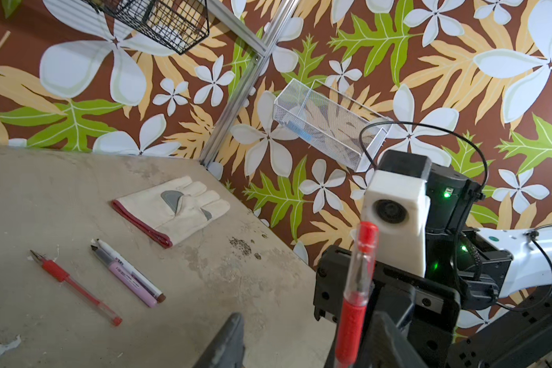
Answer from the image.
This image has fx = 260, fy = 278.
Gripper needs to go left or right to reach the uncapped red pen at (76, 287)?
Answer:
left
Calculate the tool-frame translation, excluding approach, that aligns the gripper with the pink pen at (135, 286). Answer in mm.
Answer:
left by 232 millimetres and down by 195 millimetres
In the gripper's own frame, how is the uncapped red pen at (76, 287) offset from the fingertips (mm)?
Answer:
left by 275 millimetres, down by 162 millimetres and forward by 170 millimetres
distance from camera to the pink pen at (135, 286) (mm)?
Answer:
around 359 millimetres
